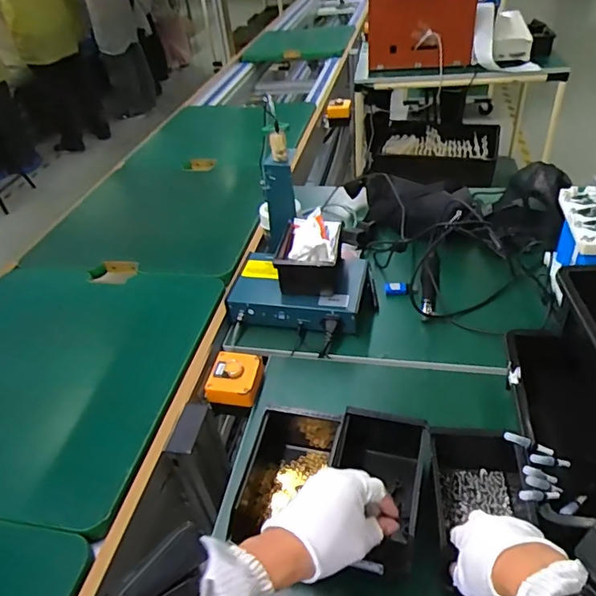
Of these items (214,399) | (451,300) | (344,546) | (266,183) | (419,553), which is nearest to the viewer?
(344,546)

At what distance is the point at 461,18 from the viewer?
1806 millimetres

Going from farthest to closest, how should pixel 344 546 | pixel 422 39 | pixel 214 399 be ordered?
1. pixel 422 39
2. pixel 214 399
3. pixel 344 546

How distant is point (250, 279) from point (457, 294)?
48.0cm

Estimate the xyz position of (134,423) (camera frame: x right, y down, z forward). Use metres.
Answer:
(-0.360, 0.277, 1.085)

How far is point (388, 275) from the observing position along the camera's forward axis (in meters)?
0.972

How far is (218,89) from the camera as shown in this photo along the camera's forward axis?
1.925 meters

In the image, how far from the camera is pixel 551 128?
74.85 inches

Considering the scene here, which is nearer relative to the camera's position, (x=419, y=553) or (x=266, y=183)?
(x=419, y=553)

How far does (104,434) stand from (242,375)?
47.6 cm

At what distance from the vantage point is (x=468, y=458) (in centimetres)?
64.1

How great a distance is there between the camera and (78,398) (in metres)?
0.962

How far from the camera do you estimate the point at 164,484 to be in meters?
0.674

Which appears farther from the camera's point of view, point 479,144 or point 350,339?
point 479,144

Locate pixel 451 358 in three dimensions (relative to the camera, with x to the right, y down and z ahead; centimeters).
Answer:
(24.8, 9.8, 79.5)

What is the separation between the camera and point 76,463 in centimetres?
103.2

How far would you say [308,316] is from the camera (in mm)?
842

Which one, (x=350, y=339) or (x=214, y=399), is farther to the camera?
(x=350, y=339)

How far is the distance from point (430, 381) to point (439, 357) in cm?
7.0

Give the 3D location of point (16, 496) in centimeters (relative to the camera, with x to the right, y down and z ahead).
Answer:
(-55.3, 39.1, 96.9)

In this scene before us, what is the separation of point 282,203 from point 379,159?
1.507 m

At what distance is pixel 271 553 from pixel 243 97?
1980 millimetres

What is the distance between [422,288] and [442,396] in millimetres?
238
